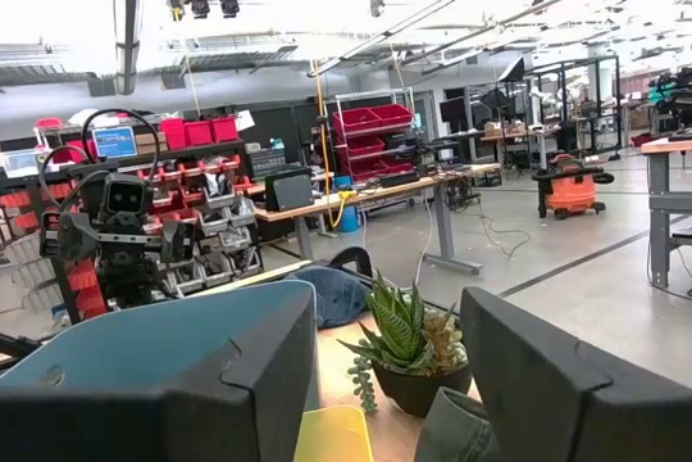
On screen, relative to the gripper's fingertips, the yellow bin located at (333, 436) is lower.
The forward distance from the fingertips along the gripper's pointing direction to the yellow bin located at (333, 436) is 14 cm.
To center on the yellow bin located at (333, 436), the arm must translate left.
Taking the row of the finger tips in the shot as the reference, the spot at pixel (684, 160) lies above it.
